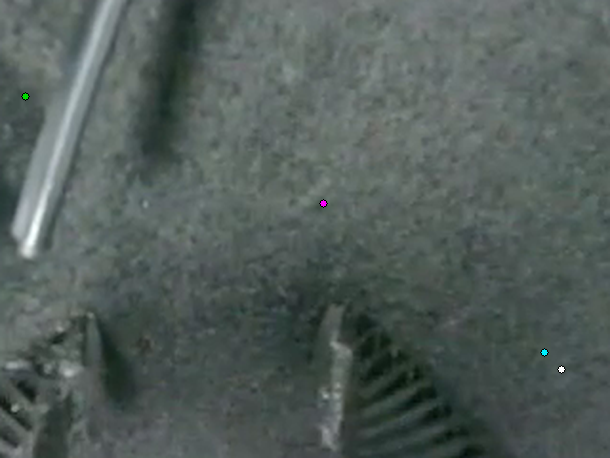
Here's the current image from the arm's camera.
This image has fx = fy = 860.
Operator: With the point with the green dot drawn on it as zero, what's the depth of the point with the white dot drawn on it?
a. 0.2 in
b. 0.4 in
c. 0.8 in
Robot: c.
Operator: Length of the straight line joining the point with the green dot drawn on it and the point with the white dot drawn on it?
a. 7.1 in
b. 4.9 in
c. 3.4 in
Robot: c.
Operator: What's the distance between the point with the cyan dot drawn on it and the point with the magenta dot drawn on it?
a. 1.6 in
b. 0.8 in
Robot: a.
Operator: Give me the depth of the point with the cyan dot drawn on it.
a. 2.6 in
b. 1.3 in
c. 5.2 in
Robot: c.
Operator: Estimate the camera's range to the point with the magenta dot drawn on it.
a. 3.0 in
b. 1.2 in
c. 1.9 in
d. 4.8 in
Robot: d.
